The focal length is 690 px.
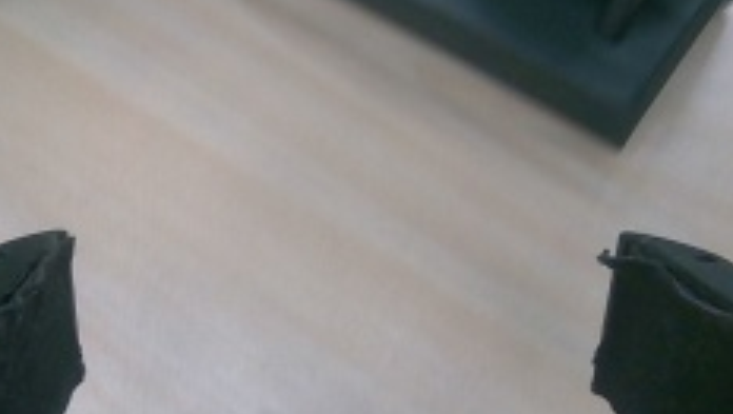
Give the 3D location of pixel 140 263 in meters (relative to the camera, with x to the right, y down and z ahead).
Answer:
(-0.051, 0.013, 0.150)

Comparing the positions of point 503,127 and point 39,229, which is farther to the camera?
point 503,127

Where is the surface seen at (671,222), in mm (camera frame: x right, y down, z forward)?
(76, 4, 185)

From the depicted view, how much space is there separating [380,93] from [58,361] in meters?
0.131

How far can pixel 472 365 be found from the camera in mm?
150

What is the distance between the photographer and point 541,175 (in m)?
0.188

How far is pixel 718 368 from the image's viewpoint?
8.2cm

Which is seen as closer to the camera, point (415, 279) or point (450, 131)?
point (415, 279)

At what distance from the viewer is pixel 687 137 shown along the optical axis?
20.7 centimetres

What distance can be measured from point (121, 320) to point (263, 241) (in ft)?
0.122

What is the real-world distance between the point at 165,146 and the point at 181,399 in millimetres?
68

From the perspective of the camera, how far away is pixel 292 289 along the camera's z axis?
154 millimetres

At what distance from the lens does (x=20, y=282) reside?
0.251 ft

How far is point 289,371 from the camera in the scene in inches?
5.57

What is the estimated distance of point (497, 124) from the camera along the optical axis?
19.7 cm

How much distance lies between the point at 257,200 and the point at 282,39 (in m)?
0.062

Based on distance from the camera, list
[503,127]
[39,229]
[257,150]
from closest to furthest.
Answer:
[39,229]
[257,150]
[503,127]

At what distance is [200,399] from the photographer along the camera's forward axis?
134 mm

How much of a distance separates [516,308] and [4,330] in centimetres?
11.6

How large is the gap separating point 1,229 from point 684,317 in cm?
13.7

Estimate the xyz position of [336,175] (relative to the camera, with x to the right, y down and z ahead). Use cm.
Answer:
(-0.8, -0.8, 17.6)

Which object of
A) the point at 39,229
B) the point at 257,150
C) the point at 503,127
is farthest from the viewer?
the point at 503,127

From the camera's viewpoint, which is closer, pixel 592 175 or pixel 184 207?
pixel 184 207
